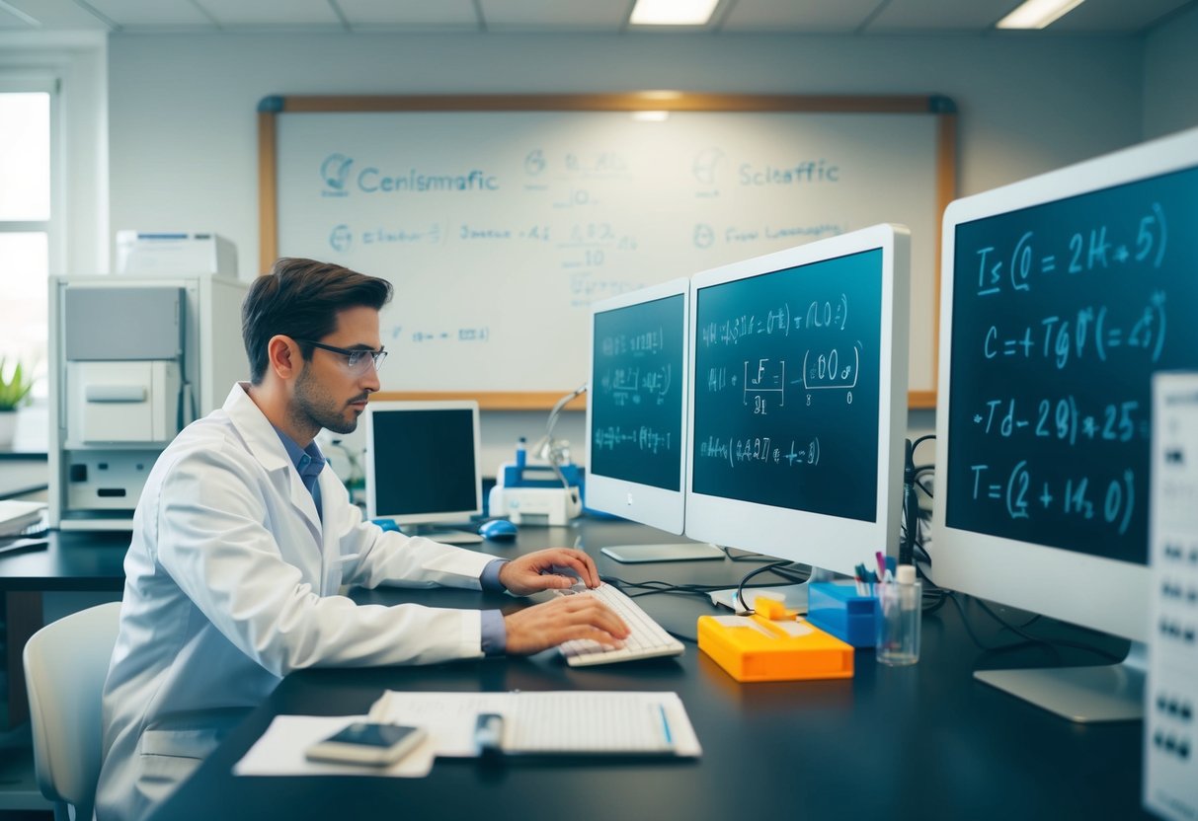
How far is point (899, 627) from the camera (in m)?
0.96
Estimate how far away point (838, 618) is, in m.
1.02
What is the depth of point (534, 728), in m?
0.77
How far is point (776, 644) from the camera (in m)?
0.93
